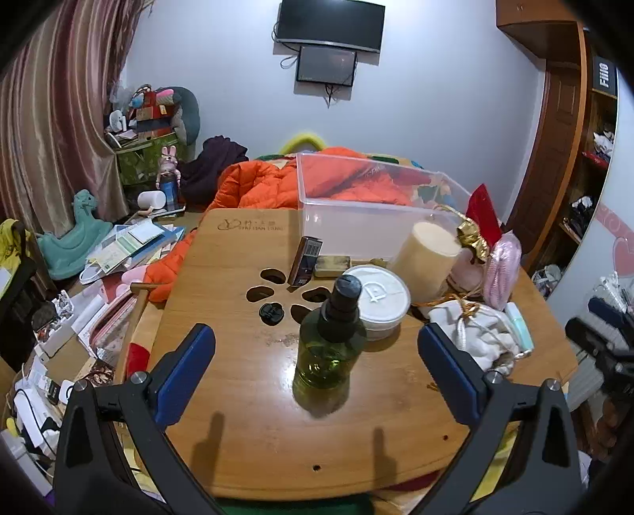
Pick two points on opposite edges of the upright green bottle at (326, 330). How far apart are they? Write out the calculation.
True size ~ 3.7 cm
Endpoints: (300, 328), (365, 334)
Apparent size = sqrt((365 - 300)**2 + (334 - 328)**2) = 65 px
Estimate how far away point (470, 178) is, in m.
1.883
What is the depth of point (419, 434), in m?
0.130
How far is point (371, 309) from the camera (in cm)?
18.5
